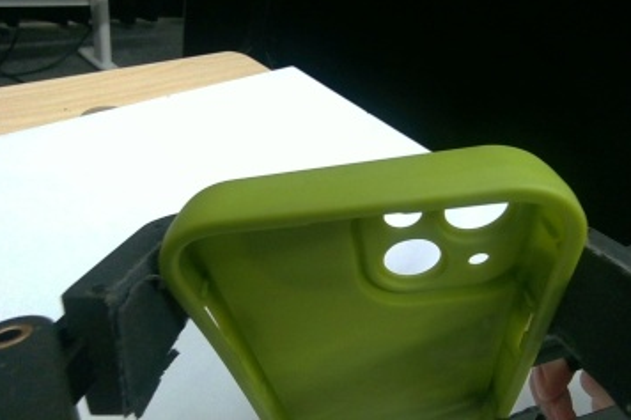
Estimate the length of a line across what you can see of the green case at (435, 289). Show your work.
True size ≈ 7.6 cm
Edges: (195, 321), (571, 271)
Apparent size = √((571 - 195)² + (321 - 271)²) = 379 px
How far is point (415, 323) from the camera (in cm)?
9.2
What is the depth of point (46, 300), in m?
0.20
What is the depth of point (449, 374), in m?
0.10
